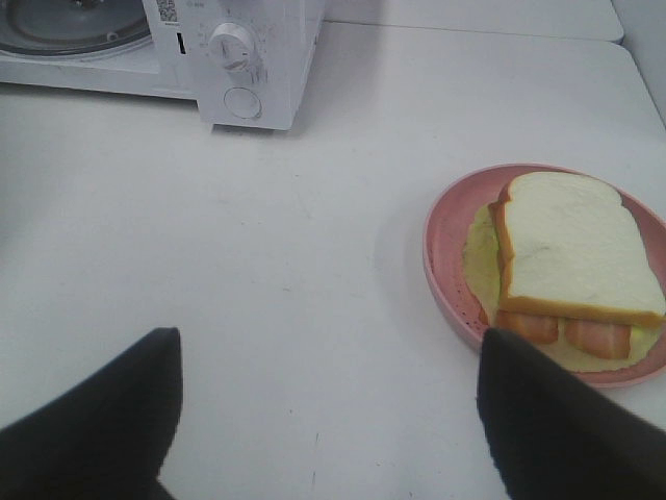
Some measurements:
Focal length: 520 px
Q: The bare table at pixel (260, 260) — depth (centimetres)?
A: 44.1 cm
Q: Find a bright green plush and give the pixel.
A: bright green plush not found
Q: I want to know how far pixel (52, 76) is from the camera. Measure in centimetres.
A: 53.0 cm
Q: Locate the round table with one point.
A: not in frame
